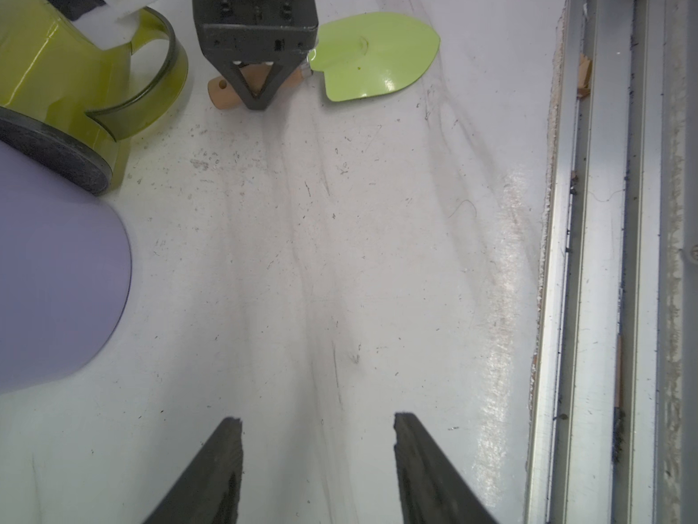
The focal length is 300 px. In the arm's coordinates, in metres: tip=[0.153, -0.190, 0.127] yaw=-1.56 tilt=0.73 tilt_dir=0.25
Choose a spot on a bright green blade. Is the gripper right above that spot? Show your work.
Bright green blade: at (374, 53)
Where the gripper would land: (341, 377)
Error right in the image ≈ 0.034 m
Error up in the image ≈ 0.227 m
Image right, in the arm's axes = (cos(yaw), sin(yaw)) = (cos(-1.56), sin(-1.56)) = (0.011, -1.000)
Image up, in the arm's axes = (-sin(yaw), cos(yaw)) = (1.000, 0.011)
Move = error right × image right + error up × image up = 0.034 × (0.011, -1.000) + 0.227 × (1.000, 0.011) = (0.227, -0.032) m
Goal = tip + move = (0.153, -0.190) + (0.227, -0.032) = (0.380, -0.222) m
Length of the move = √(0.227² + (-0.032)²) = 0.229 m
Lined up (within 0.02 m)? 0.229 ≥ 0.02, so no
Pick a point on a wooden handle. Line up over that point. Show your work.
Wooden handle: at (225, 98)
Where the gripper would land: (341, 377)
Error right in the image ≈ -0.086 m
Error up in the image ≈ 0.203 m
Image right, in the arm's axes = (cos(yaw), sin(yaw)) = (cos(-1.56), sin(-1.56)) = (0.011, -1.000)
Image up, in the arm's axes = (-sin(yaw), cos(yaw)) = (1.000, 0.011)
Move = error right × image right + error up × image up = -0.086 × (0.011, -1.000) + 0.203 × (1.000, 0.011) = (0.202, 0.088) m
Goal = tip + move = (0.153, -0.190) + (0.202, 0.088) = (0.355, -0.102) m
Length of the move = √(0.202² + 0.088²) = 0.220 m
Lined up to begin with (within 0.02 m)? 0.220 ≥ 0.02, so no
